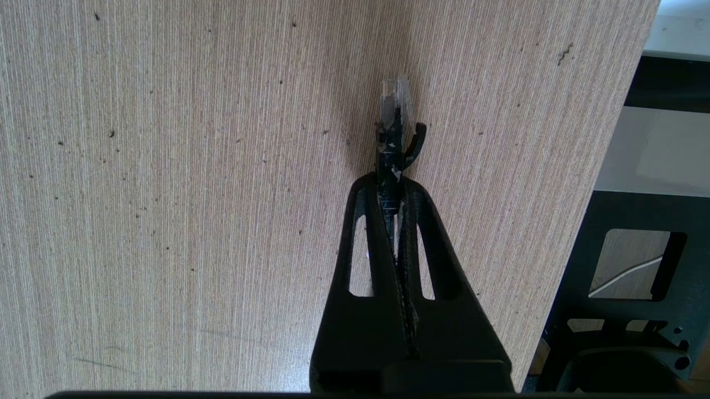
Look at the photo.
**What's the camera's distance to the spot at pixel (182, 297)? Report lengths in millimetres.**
138 millimeters

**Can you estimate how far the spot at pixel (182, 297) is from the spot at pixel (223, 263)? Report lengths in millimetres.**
22 millimeters

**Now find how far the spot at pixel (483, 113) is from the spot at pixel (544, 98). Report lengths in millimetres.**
21 millimeters

